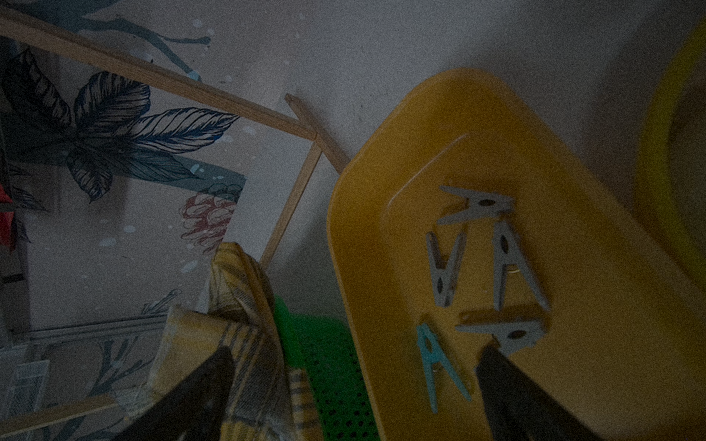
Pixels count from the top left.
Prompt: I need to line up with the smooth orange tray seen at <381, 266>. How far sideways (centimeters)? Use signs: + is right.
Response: 2.4

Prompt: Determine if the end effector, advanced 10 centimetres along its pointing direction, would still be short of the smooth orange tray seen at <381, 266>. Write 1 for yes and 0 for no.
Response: 1

